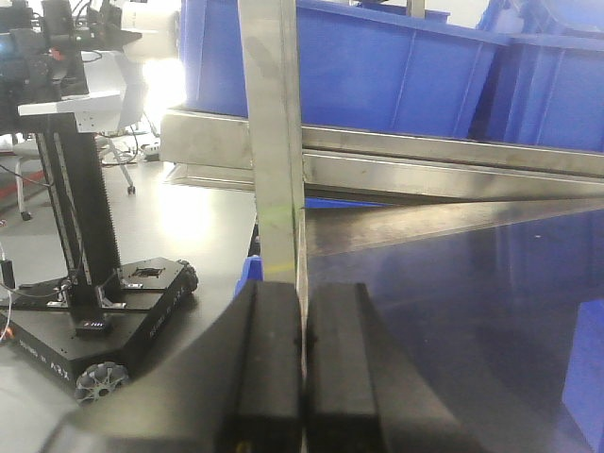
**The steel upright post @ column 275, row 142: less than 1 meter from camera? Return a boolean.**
true

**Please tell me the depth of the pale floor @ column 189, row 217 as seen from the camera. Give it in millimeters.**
about 2547 millimeters

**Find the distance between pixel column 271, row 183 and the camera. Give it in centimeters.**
about 59.2 centimeters

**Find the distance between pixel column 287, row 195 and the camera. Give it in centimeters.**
about 59.8 centimeters

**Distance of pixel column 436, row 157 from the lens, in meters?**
about 0.638 meters

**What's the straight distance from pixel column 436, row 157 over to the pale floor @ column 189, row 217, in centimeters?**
about 205.6 centimeters

